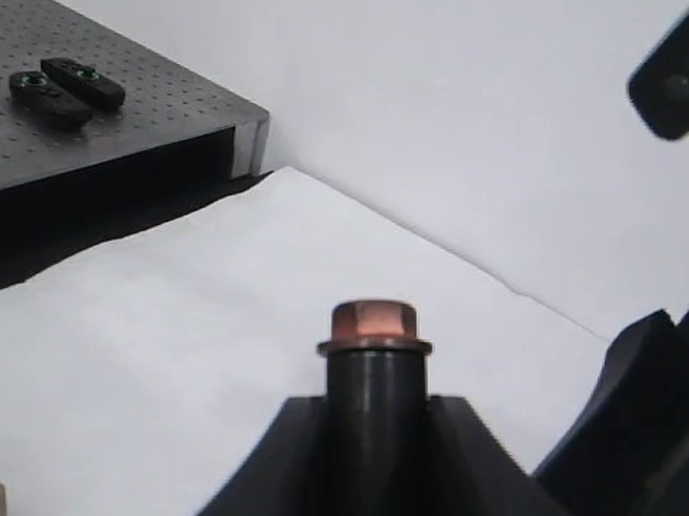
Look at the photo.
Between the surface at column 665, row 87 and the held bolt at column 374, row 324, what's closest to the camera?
the held bolt at column 374, row 324
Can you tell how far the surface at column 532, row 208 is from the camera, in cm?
70.4 cm
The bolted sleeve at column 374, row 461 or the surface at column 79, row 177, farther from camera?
the surface at column 79, row 177
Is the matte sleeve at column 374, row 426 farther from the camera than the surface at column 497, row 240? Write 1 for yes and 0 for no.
0
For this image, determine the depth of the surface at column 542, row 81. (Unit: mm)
649 mm
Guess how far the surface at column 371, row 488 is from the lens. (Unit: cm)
10.5 cm
